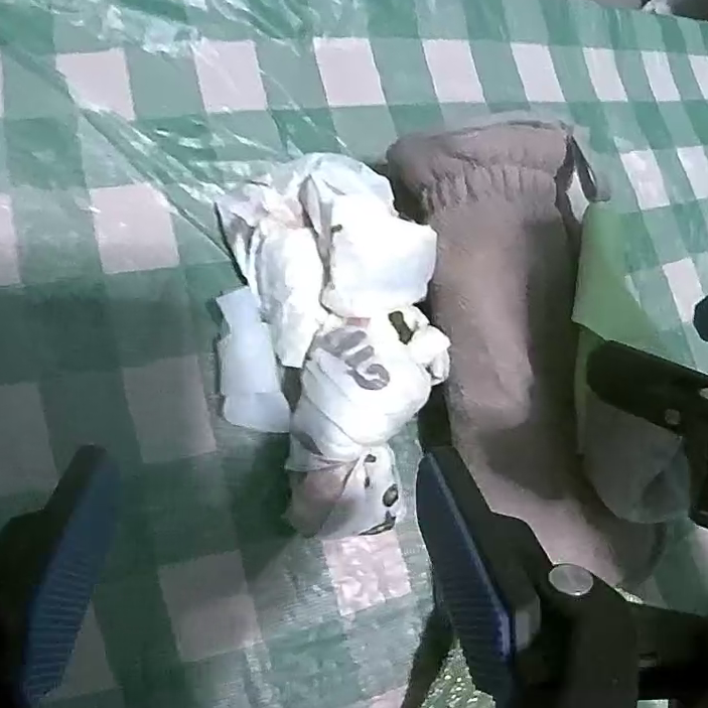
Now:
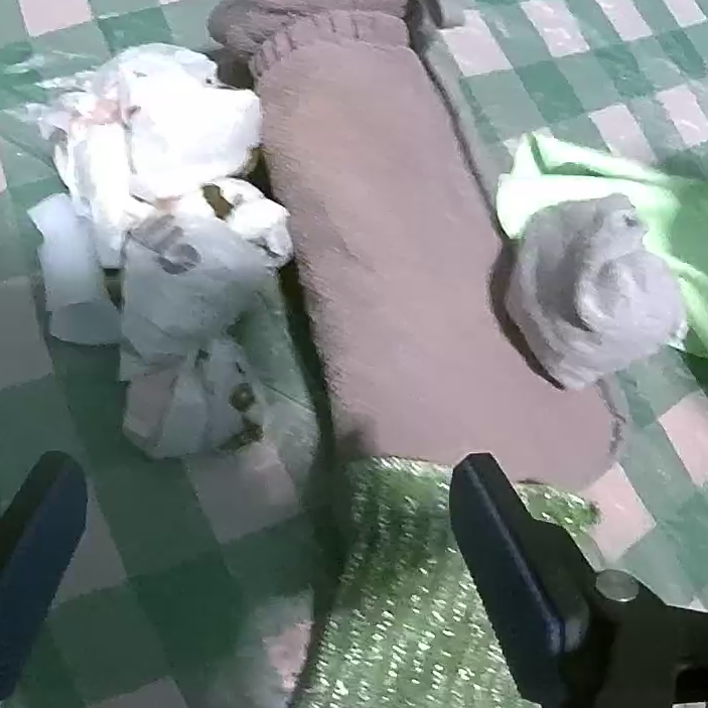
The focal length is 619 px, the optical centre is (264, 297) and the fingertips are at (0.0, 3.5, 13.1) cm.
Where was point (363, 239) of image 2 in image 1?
[512, 377]
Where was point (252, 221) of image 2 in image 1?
[426, 347]
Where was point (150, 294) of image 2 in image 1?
[342, 403]
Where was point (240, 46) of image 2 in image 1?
[418, 177]
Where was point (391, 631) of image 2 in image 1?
[480, 696]
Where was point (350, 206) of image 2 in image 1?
[505, 347]
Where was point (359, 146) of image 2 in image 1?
[515, 295]
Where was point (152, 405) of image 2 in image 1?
[323, 497]
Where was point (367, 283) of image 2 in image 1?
[510, 414]
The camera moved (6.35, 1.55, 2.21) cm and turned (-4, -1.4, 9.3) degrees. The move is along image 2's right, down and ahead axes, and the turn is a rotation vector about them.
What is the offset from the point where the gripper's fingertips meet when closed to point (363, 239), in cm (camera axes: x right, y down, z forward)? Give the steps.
In image 1: (512, 377)
Lens distortion: too large to triangulate
Estimated depth ≈ 17.6 cm
Right of the camera = (x − centre x) × depth ÷ focal length = (363 − 264) × 17.6 ÷ 619 = 2.8 cm
Down from the camera = (y − centre y) × depth ÷ focal length = (239 − 297) × 17.6 ÷ 619 = -1.6 cm
From the fingertips = (right, down, depth) − fingertips = (2.8, -1.6, 17.6) − (0.0, 3.5, 13.1) = (2.8, -5.1, 4.5) cm
Is that point where the fingertips would close? no
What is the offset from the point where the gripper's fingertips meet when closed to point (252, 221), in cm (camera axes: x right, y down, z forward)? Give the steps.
In image 1: (426, 347)
Lens distortion: small
Without the rotation = (426, 347) rotated by (4, 1.4, -9.3) degrees = (444, 276)
Parallax in x = 444 − 252 = 192 px
Pixels from centre = 444 − 264 = 180 px
Depth = (focal length × move right − pixels from centre × move ahead) ÷ parallax = (619 × 6.35 − 180 × 2.21) ÷ 192 = (3930.65 − 397.8) ÷ 192 = 3532.85 ÷ 192 = 18.4 cm
Right of the camera = (x − centre x) × depth ÷ focal length = (252 − 264) × 18.4 ÷ 619 = -0.4 cm
Down from the camera = (y − centre y) × depth ÷ focal length = (221 − 297) × 18.4 ÷ 619 = -2.3 cm
From the fingertips = (right, down, depth) − fingertips = (-0.4, -2.3, 18.4) − (0.0, 3.5, 13.1) = (-0.4, -5.8, 5.3) cm
Is that point where the fingertips would close? no
